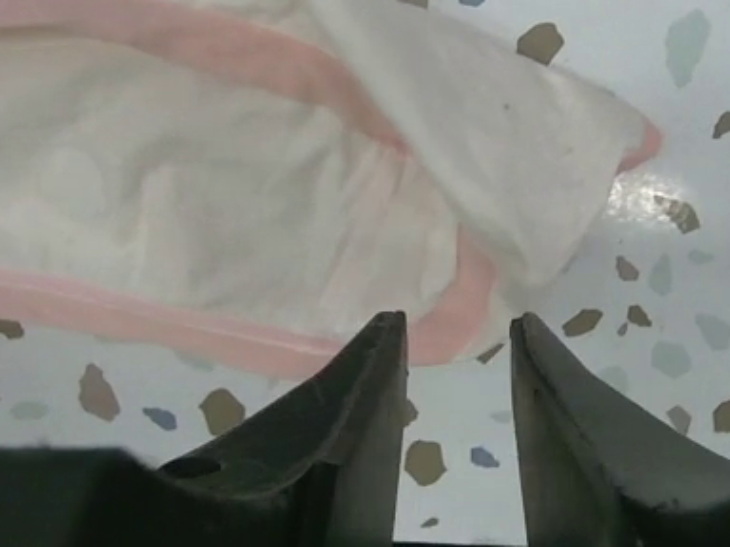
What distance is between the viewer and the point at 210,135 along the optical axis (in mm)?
225

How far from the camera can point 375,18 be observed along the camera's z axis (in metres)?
0.197

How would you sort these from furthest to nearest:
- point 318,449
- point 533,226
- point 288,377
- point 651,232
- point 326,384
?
point 288,377 > point 651,232 > point 533,226 > point 326,384 > point 318,449

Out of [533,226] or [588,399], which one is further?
[533,226]

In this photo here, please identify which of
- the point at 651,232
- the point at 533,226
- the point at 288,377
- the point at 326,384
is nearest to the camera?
the point at 326,384

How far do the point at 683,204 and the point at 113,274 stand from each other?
18.0cm

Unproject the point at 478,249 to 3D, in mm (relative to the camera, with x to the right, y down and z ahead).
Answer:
(35, -7, 230)

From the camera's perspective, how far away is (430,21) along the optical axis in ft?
0.679

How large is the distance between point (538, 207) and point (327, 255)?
68 mm

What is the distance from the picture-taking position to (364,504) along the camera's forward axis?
8.9 cm

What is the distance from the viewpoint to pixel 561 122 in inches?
8.25

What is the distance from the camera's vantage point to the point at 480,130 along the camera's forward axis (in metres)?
0.204

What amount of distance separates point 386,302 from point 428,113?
0.069 metres

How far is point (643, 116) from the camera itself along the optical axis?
21.6 centimetres

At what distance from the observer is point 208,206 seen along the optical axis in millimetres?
233

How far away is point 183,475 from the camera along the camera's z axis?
2.89 inches

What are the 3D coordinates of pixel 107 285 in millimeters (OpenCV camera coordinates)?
(-79, 4, 244)

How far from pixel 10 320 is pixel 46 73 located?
8.0 cm

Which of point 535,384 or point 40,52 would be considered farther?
point 40,52

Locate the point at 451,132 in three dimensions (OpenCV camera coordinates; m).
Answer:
(0.024, -0.038, 0.201)

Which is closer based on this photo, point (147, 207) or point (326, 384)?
point (326, 384)

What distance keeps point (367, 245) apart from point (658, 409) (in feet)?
0.386
